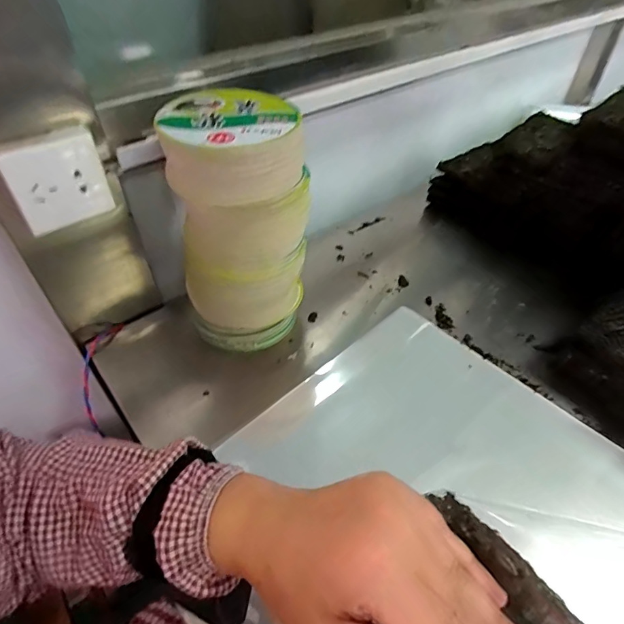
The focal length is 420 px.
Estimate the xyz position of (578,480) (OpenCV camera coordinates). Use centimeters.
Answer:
(29.6, 18.6, 47.0)

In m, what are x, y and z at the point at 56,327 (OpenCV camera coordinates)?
(-0.326, 0.019, 0.540)

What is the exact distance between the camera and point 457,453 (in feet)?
1.70

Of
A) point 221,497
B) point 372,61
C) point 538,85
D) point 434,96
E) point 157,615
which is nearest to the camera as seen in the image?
point 221,497

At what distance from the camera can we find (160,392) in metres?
0.69

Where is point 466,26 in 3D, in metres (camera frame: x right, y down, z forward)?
(0.284, -0.525, 0.776)

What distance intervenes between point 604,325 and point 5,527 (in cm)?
58.7

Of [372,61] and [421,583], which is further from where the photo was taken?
[372,61]

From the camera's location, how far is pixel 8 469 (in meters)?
0.28

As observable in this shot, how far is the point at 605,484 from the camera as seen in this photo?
45.8 centimetres

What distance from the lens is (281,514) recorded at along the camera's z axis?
0.23 metres

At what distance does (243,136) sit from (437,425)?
40.2cm

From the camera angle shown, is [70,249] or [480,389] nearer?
[480,389]

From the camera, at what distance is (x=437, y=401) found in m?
0.53

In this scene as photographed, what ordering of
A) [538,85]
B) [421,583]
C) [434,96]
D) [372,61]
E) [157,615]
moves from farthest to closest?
[538,85], [434,96], [372,61], [157,615], [421,583]

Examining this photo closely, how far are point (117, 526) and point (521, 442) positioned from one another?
438 mm

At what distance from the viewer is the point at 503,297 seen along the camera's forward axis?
0.64 meters

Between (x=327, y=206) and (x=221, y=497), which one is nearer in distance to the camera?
(x=221, y=497)

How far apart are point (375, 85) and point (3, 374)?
0.71m

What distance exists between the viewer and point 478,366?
1.743 feet

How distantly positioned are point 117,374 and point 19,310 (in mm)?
161

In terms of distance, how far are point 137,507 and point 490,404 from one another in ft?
1.36

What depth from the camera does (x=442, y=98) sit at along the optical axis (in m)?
0.85
